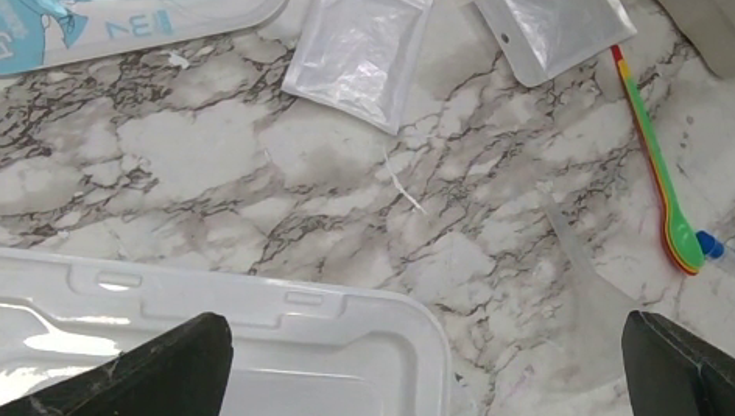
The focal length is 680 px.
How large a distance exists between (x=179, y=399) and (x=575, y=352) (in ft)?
0.860

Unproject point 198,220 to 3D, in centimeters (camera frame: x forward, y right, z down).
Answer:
(30.7, -7.2, 0.6)

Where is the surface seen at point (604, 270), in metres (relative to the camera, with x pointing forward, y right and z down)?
(0.358, 0.131, 0.034)

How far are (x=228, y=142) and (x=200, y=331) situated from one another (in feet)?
0.635

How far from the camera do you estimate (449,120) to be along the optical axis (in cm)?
35.4

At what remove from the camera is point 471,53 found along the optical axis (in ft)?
1.205

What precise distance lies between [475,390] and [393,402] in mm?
47

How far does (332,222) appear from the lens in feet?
1.061

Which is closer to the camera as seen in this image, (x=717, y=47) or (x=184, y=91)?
(x=184, y=91)

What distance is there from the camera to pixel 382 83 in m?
0.345

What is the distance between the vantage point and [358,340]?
0.300 meters

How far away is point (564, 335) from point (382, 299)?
105 mm

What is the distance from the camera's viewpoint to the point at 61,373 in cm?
26.7

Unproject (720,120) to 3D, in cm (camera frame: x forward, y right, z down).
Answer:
(40.9, 22.6, -5.7)

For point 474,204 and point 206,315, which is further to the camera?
point 474,204

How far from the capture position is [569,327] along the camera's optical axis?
1.127 ft

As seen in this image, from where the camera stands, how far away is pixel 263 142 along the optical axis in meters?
0.324

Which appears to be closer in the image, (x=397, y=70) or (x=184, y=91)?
(x=184, y=91)

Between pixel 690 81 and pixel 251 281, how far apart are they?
300mm

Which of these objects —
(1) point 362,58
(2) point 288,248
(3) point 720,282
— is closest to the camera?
(2) point 288,248

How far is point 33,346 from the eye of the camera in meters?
0.267

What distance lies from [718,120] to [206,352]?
0.382 meters

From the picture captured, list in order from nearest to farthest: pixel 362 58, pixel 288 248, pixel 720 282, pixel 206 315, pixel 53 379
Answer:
1. pixel 206 315
2. pixel 53 379
3. pixel 288 248
4. pixel 362 58
5. pixel 720 282
